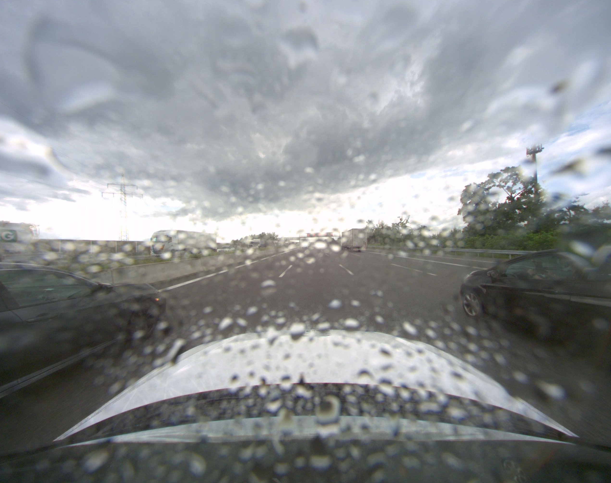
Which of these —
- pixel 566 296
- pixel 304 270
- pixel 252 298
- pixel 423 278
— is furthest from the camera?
pixel 304 270

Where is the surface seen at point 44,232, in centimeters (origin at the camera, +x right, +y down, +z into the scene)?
(-2394, -79, 2158)

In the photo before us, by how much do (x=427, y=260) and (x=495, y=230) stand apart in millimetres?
23176

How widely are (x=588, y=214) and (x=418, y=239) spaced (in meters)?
29.4

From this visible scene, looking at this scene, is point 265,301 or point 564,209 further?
point 564,209

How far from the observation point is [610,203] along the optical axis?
74.4 ft

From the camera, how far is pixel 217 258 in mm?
15840

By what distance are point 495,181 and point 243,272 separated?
41.3m

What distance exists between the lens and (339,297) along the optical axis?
661 centimetres

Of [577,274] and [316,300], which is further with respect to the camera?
[316,300]

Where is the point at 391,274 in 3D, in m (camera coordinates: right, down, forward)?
(4.14, 1.59, 11.22)

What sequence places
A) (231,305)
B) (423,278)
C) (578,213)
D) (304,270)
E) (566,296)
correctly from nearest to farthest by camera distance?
1. (566,296)
2. (231,305)
3. (423,278)
4. (304,270)
5. (578,213)

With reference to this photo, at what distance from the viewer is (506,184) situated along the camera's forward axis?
3225cm

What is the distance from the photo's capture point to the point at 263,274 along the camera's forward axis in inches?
460

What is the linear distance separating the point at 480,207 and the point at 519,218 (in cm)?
481

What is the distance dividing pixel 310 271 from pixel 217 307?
7648 millimetres

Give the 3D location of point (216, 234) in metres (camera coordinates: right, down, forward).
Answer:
(-18.57, -1.43, 48.71)

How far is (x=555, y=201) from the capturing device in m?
24.3

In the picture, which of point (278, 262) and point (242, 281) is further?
point (278, 262)

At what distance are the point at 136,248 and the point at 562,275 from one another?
200 ft

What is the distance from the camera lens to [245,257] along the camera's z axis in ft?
73.4

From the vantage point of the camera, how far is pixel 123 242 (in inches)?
1825

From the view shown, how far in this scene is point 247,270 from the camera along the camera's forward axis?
1394 centimetres
